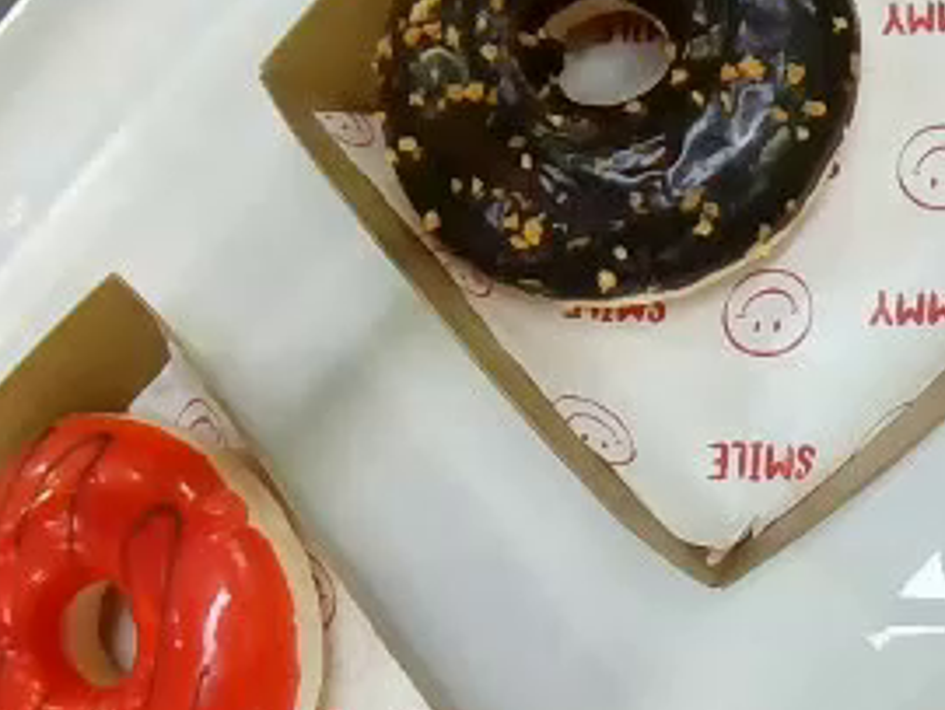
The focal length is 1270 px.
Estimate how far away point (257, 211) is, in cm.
26.7
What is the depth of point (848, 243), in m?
0.238
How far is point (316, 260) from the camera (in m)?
0.262
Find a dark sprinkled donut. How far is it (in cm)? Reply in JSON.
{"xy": [642, 194], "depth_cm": 22.0}
